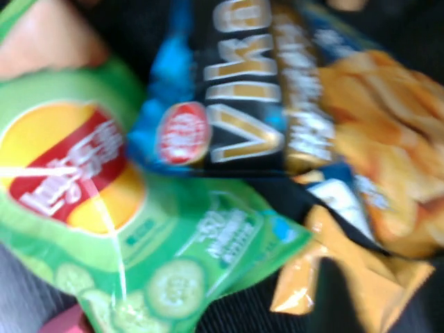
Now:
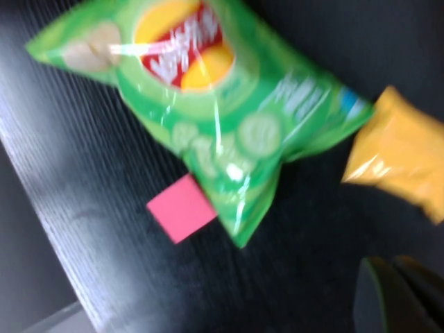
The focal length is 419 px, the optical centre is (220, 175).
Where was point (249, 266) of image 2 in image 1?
out of view
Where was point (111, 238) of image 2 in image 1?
out of view
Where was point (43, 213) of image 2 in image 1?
out of view
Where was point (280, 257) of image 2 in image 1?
out of view
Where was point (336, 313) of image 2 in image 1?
out of view
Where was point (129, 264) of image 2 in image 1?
out of view
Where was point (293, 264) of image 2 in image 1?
out of view
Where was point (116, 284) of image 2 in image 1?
out of view
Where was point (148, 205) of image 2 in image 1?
out of view
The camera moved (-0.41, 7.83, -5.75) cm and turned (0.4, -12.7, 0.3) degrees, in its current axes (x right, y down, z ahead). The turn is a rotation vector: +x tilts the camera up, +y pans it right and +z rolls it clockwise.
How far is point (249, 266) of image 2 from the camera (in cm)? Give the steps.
Match in image 1: out of view, so can't triangulate
Estimated depth ≈ 32.6 cm
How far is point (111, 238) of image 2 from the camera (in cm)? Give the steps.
Match in image 1: out of view, so can't triangulate
Estimated depth ≈ 32.8 cm
